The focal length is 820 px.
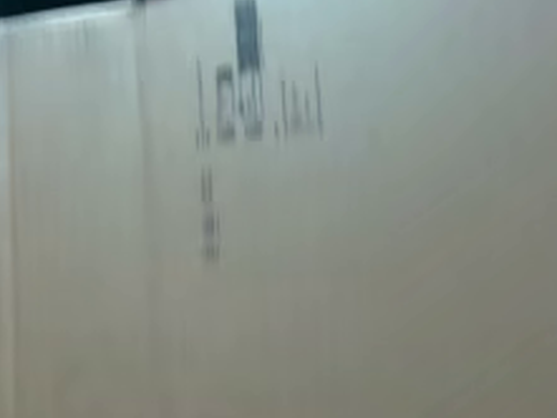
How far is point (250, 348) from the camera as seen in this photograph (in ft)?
2.170

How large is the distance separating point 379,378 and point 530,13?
12.48 inches

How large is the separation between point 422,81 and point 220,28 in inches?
6.99

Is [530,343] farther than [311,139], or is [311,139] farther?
[311,139]

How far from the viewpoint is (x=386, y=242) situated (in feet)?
2.178

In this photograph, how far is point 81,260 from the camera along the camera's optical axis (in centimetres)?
69.6

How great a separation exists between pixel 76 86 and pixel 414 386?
38.9 cm

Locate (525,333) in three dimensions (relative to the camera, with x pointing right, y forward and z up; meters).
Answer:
(0.188, 0.635, -0.097)

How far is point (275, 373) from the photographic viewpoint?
25.76 inches

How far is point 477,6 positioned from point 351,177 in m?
0.173

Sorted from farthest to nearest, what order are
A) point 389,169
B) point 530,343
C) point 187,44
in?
point 187,44 > point 389,169 > point 530,343

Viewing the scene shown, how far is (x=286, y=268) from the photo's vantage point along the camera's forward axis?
671 mm

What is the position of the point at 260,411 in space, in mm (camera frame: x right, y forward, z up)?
(-15, 650, -164)

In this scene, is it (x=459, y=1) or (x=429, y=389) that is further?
(x=459, y=1)

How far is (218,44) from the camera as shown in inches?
28.27

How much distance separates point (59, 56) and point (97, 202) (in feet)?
0.463

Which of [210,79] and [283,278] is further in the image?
[210,79]

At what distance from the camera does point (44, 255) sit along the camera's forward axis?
27.65 inches

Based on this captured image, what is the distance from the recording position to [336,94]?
0.695 metres

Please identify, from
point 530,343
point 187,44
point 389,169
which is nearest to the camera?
point 530,343

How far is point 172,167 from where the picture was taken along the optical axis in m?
0.701

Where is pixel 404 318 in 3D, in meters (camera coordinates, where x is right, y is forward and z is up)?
(0.098, 0.650, -0.087)

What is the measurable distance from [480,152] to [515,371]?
6.86 inches
